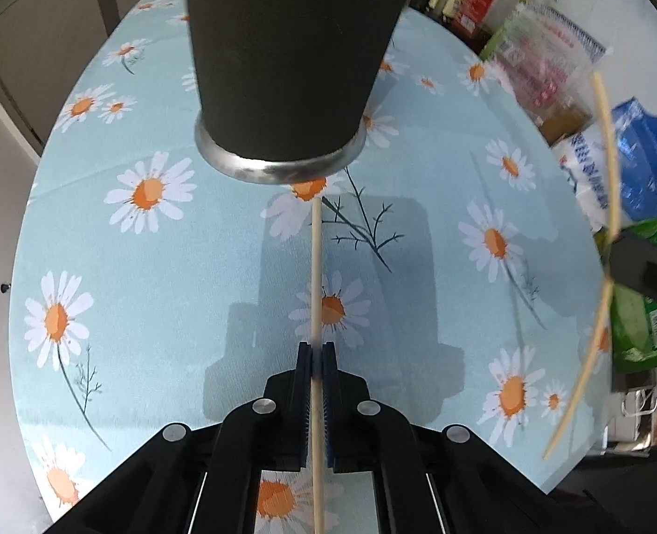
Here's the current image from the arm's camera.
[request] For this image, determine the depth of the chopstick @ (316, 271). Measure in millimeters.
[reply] 147 mm.
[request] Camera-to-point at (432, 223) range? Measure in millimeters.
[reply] 173 mm.
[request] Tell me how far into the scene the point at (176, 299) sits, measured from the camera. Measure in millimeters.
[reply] 130 mm.
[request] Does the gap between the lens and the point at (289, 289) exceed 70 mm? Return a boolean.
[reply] True
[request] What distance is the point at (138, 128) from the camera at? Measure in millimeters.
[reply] 161 mm.
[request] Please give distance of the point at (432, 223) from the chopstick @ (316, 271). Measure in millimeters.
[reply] 82 mm.
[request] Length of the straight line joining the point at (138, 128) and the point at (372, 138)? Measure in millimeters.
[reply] 173 mm.
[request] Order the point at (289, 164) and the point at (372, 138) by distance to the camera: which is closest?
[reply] The point at (289, 164).
